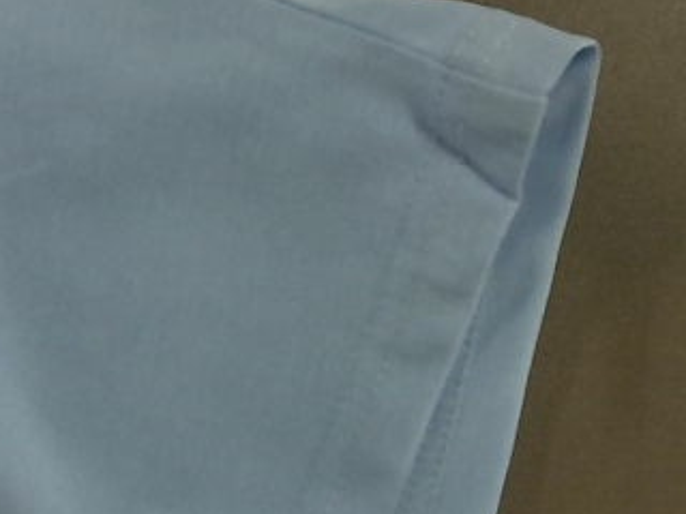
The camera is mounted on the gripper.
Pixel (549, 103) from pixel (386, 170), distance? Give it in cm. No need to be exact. They're about 4 centimetres apart.
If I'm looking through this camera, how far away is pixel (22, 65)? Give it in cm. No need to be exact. About 20 centimetres from the camera.
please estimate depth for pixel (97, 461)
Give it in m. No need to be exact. About 0.20 metres from the camera.
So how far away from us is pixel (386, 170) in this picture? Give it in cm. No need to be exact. That's 20 centimetres.
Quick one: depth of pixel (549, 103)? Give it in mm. Roughly 194 millimetres from the viewpoint.
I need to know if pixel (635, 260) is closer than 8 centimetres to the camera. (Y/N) N
